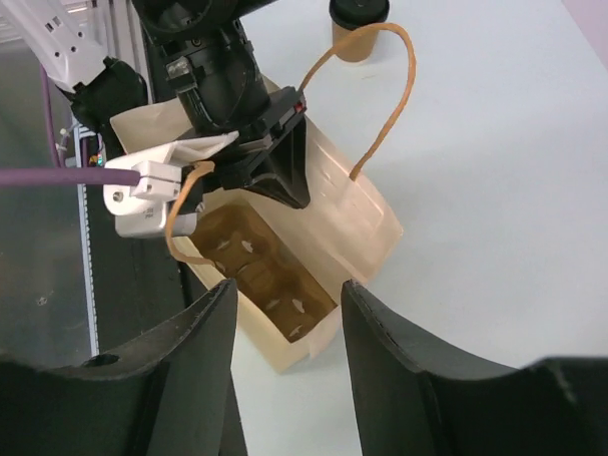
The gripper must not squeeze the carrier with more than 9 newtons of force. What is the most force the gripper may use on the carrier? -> The gripper may use at most 9 newtons.
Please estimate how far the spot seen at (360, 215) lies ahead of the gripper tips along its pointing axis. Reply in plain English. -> That'd be 0.141 metres.
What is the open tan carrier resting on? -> A white tabletop
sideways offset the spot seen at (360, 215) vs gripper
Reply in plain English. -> Just about 0.058 metres right.
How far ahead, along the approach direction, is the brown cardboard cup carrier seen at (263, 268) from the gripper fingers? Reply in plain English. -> Around 0.209 metres to go.
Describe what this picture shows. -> A black and white robot arm reaches over an open tan carrier with looped handles on a white table, with a dark-lidded cup behind it and black gripper fingers in the foreground.
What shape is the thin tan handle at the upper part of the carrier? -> A curved loop
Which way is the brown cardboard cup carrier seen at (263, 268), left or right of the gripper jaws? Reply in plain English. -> Left, judging by the image.
